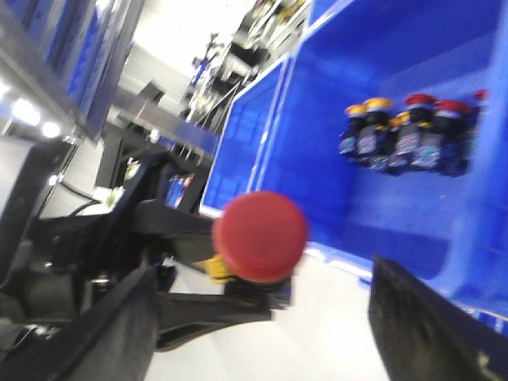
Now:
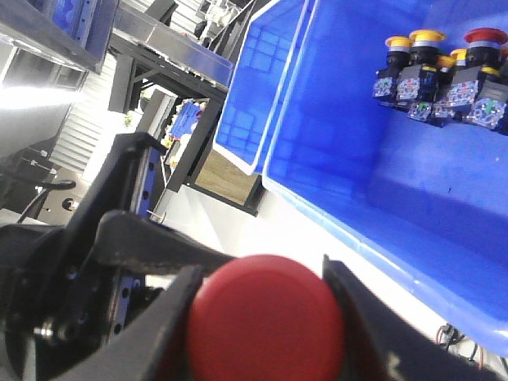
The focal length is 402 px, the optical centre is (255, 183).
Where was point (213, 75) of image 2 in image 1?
[201, 146]
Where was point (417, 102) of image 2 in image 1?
[376, 156]
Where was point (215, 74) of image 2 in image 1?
[203, 146]
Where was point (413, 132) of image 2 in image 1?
[376, 183]
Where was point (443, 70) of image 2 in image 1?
[393, 129]
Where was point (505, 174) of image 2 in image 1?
[449, 207]
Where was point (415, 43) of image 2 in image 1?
[369, 109]
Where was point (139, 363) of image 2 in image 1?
on the gripper
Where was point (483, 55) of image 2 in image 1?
[420, 114]
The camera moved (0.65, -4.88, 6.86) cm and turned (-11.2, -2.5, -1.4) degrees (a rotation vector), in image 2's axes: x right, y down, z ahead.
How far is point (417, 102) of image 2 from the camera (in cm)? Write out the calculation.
Match in image 1: (376, 156)
Lens distortion: small
Without the rotation = (376, 156) rotated by (11.2, 2.5, 1.4) degrees = (401, 77)
Parallax in y = 77 − 102 = -25 px
Pixels from centre = 77 − 183 = -106 px
Depth = (focal length × move down − pixels from centre × move ahead) / parallax = (402 × (-4.88) − (-106) × 6.86) / (-25) = (-1961.76 − (-727.16)) / (-25) = -1234.6 / (-25) = 49.4 cm
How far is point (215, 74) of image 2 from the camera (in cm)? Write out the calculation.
Match in image 1: (203, 146)
Lens distortion: small
Without the rotation = (203, 146) rotated by (11.2, 2.5, 1.4) degrees = (221, 63)
Parallax in y = 63 − 74 = -11 px
Pixels from centre = 63 − 183 = -120 px
Depth = (focal length × move down − pixels from centre × move ahead) / parallax = (402 × (-4.88) − (-120) × 6.86) / (-11) = (-1961.76 − (-823.2)) / (-11) = -1138.56 / (-11) = 103.5 cm
